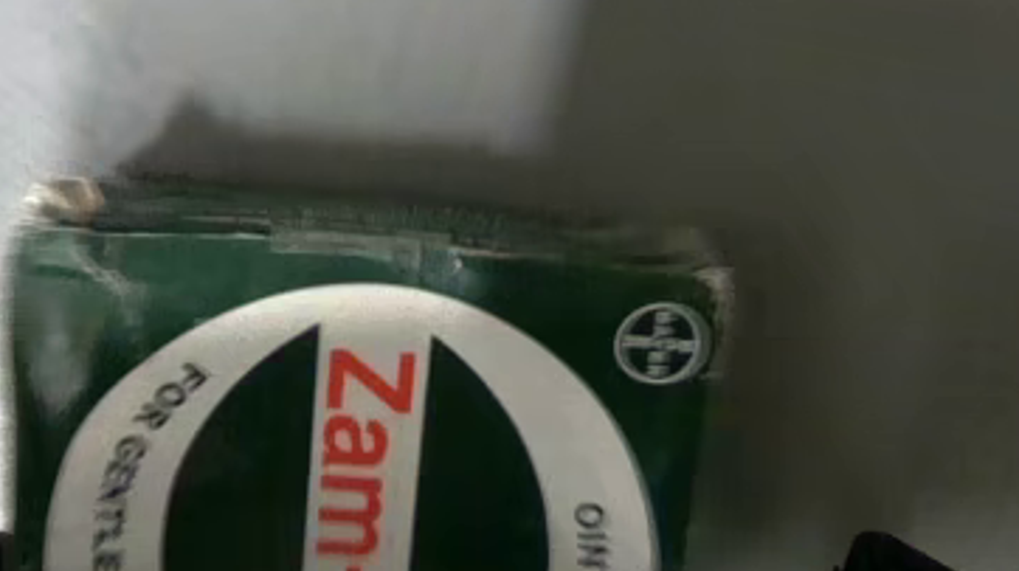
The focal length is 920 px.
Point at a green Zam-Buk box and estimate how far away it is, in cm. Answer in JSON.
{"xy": [358, 400], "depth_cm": 7.8}
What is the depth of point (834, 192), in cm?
10.1
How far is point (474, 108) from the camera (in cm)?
9.9
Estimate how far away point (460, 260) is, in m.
0.077
